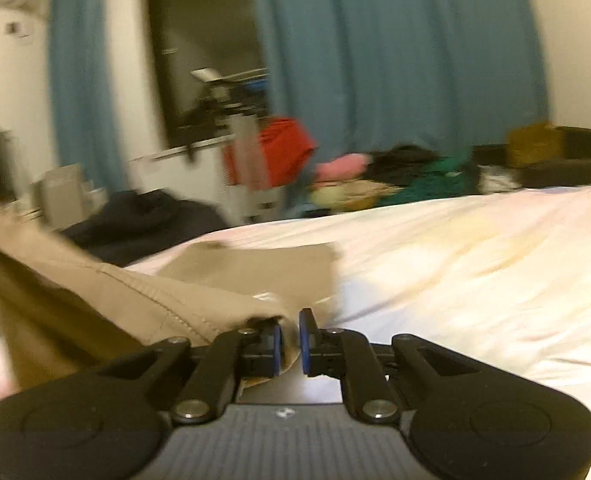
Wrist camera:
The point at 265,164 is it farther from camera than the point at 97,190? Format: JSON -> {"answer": false}
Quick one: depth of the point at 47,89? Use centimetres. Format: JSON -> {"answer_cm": 161}
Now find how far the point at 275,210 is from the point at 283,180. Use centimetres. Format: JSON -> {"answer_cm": 14}
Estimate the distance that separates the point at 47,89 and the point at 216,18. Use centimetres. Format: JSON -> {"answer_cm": 133}
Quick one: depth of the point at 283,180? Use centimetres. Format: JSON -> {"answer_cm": 121}
